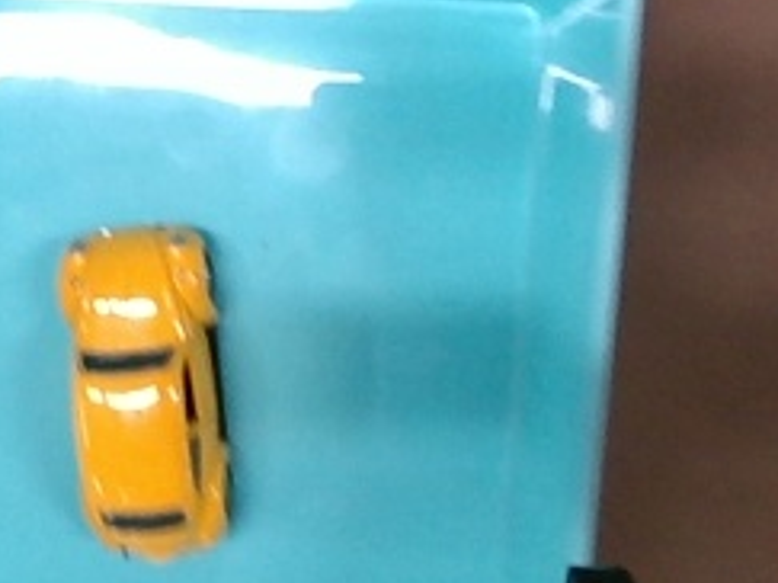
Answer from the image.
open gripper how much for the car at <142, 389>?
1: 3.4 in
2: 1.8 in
2

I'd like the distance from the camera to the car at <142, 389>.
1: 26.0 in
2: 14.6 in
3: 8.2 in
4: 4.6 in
2

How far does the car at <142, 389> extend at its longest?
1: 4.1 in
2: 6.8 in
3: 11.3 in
1

